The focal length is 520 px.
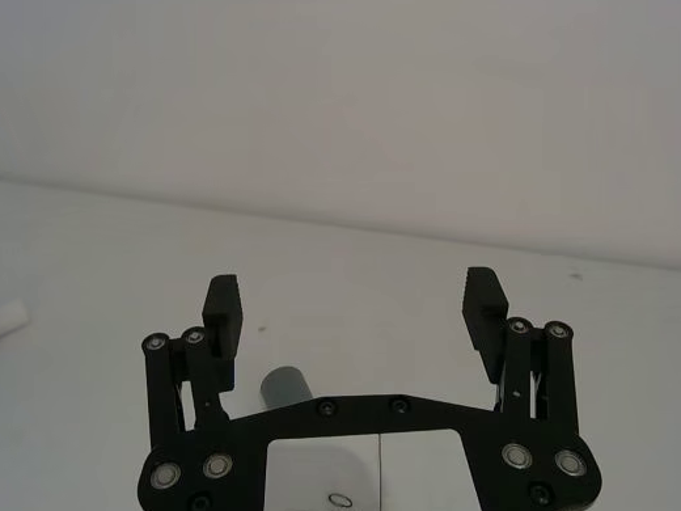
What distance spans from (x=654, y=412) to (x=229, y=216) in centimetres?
37.4

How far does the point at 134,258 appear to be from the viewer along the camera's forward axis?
435 mm

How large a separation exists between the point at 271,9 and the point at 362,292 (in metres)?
0.23

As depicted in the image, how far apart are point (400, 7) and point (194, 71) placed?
18.0 cm

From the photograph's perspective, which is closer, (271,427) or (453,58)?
(271,427)

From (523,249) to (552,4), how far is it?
8.24 inches

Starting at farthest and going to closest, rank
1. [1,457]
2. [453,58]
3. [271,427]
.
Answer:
[453,58]
[1,457]
[271,427]

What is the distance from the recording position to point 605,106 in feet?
1.27

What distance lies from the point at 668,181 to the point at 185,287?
0.40m

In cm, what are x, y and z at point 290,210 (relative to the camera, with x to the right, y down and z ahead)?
(-4.9, -4.4, 49.4)

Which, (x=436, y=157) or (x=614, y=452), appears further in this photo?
(x=436, y=157)

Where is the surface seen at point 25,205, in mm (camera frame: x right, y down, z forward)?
(-307, -49, 493)

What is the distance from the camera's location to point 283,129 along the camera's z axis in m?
0.45

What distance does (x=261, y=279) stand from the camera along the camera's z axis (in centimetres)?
42.5

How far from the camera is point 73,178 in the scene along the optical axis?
1.699 feet

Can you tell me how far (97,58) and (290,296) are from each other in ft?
0.88

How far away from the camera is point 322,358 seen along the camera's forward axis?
1.186 ft

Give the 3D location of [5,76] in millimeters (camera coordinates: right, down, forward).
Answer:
(-309, -165, 461)

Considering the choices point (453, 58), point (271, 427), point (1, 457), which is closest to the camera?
point (271, 427)

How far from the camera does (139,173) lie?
19.69 inches

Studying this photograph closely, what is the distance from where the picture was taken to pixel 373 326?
0.39 metres

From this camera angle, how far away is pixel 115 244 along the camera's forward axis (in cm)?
45.1

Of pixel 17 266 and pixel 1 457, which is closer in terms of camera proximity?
pixel 1 457
